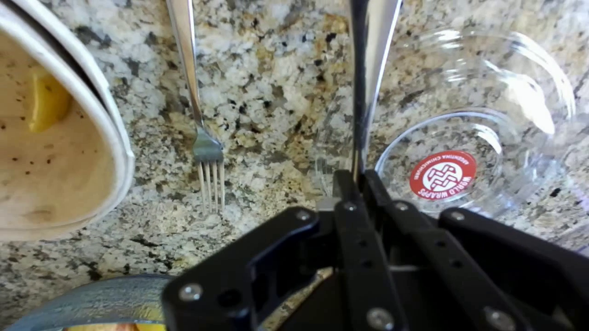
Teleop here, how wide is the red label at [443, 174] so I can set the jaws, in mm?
About 53 millimetres.
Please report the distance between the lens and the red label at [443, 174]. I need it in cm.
About 27.1 centimetres.
